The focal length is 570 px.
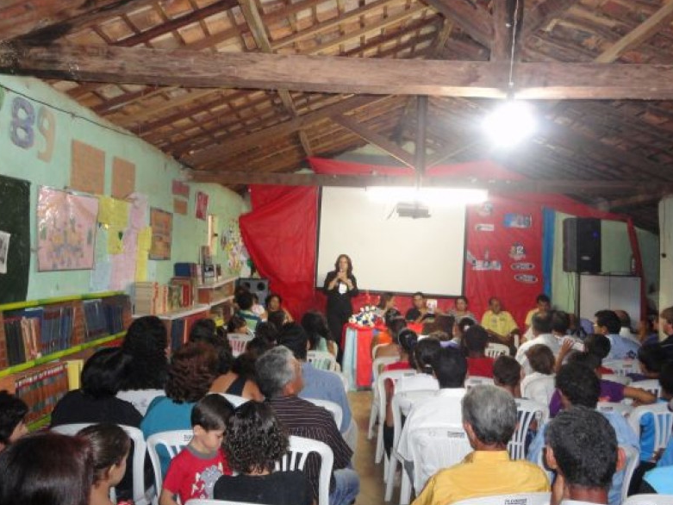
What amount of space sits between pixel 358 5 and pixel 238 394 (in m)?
3.48

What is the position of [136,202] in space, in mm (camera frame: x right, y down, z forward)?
(-2015, -499, 5722)

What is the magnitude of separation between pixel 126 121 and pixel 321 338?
2.67 metres

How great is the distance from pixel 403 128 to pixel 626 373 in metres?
6.04

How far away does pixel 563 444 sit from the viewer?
5.58ft

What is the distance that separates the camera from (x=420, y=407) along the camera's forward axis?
2.90m

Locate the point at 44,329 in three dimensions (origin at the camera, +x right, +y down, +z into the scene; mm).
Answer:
(-1908, 504, 3708)

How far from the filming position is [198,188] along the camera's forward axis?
794cm

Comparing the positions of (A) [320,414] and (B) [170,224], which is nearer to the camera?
(A) [320,414]

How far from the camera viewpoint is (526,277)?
31.3 feet

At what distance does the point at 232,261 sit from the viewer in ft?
33.1

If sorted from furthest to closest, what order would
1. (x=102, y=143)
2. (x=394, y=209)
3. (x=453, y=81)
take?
(x=394, y=209) > (x=102, y=143) > (x=453, y=81)

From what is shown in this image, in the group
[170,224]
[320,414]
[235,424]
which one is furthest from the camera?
[170,224]

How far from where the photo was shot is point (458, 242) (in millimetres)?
9744

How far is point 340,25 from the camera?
17.1ft

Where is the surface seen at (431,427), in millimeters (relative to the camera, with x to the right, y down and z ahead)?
(456, 844, 2768)

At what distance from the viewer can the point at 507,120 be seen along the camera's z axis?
3983mm

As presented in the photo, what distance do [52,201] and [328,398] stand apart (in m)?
2.42

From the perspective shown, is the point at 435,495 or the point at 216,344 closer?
the point at 435,495

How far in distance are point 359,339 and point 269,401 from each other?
4380 millimetres

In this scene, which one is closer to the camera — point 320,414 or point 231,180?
point 320,414

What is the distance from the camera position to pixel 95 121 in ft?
15.8

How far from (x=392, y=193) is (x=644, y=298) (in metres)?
4.90
